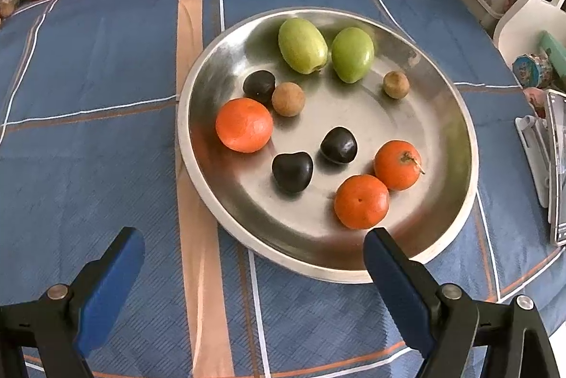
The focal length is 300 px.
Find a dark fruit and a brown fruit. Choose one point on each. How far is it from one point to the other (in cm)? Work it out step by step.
Dark fruit: pixel (291, 169), depth ≈ 18.8 cm
Brown fruit: pixel (289, 98), depth ≈ 21.7 cm
Gap in the image plane ≈ 5.1 cm
Depth gap = 21.7 - 18.8 = 2.9 cm
Straight-line distance = √(gap in the image plane² + depth gap²) = √(5.1² + 2.9²) = 5.9 cm
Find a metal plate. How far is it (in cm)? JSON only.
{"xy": [300, 232], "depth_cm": 18.6}
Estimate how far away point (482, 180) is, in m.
0.204
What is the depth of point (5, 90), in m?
0.240
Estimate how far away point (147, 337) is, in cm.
15.0
